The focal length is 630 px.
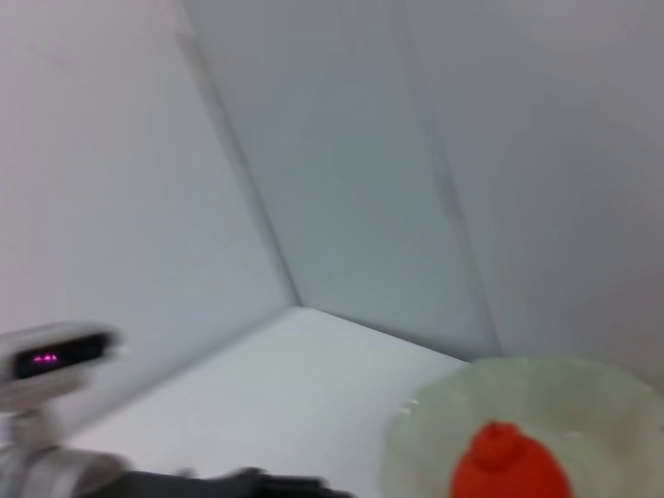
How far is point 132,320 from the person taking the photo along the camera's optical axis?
0.863m

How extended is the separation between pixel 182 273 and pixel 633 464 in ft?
2.058

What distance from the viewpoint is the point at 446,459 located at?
53.3cm

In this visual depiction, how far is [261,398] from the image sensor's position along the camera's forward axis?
78.2 centimetres

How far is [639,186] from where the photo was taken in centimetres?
46.1

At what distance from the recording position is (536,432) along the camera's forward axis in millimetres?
538

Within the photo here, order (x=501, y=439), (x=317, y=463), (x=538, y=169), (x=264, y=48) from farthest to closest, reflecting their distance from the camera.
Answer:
(x=264, y=48), (x=317, y=463), (x=538, y=169), (x=501, y=439)

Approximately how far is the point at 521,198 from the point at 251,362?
485 millimetres

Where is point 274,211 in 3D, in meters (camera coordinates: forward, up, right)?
(0.938, 0.059, -0.097)

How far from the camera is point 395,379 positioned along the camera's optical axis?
2.372 feet

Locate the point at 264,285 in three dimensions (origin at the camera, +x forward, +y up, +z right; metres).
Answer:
(0.967, -0.055, -0.115)

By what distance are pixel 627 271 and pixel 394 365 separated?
322 millimetres

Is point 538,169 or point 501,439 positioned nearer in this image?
point 501,439

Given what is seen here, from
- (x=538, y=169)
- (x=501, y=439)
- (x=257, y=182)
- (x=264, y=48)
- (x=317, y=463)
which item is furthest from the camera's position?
(x=257, y=182)

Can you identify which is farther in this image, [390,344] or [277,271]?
[277,271]

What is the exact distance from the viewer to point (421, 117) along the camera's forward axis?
607 mm

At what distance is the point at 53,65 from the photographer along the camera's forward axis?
0.776 metres

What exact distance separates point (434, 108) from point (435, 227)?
133 mm

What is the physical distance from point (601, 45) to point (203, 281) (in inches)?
25.04

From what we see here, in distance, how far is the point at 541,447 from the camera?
0.448 m

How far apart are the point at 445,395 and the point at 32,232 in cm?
54.5

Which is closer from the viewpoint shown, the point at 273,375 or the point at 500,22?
the point at 500,22

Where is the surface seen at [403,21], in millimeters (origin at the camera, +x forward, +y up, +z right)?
(570, 207, 58)
